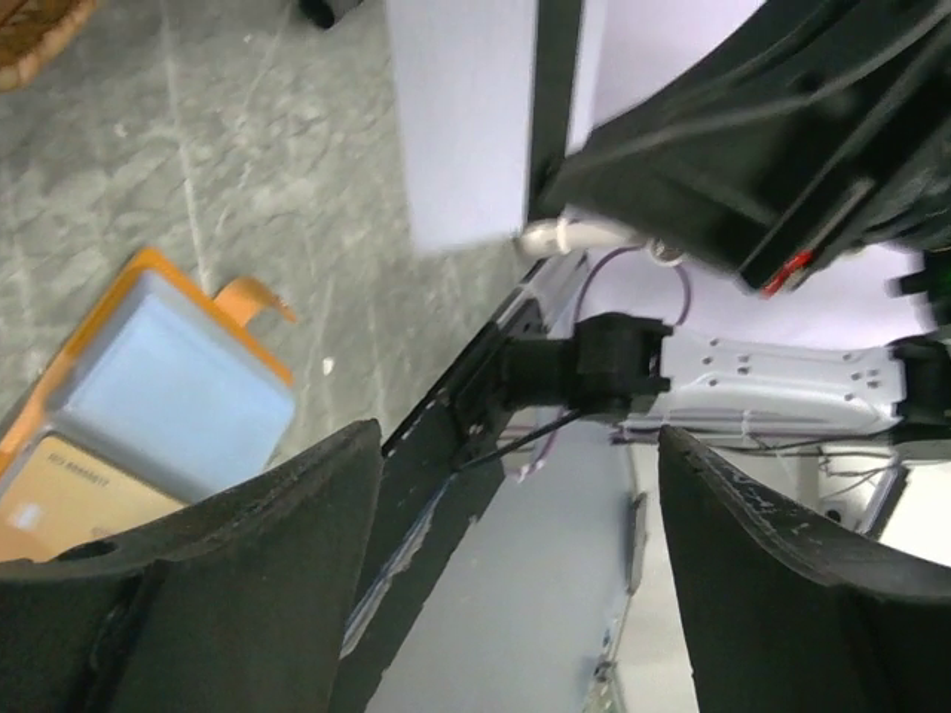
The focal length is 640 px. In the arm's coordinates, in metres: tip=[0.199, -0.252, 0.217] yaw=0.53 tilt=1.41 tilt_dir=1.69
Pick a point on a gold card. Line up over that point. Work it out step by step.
Gold card: pixel (75, 501)
Going straight down, the gripper lands at: (8, 456)
Gap right in the image ≈ 0.023 m
Gap up in the image ≈ -0.014 m
Image right, in the arm's axes = (cos(yaw), sin(yaw)) = (cos(0.53), sin(0.53)) = (0.863, 0.506)
Image up, in the arm's axes = (-sin(yaw), cos(yaw)) = (-0.506, 0.863)
Move = gap right × image right + gap up × image up = 0.023 × (0.863, 0.506) + (-0.014) × (-0.506, 0.863) = (0.027, 0.000) m
Target = tip + move = (0.199, -0.252) + (0.027, 0.000) = (0.226, -0.252) m
Length of the move = √(0.027² + 0.000²) = 0.027 m
Lined up before the move (within 0.02 m)? 0.027 ≥ 0.02, so no
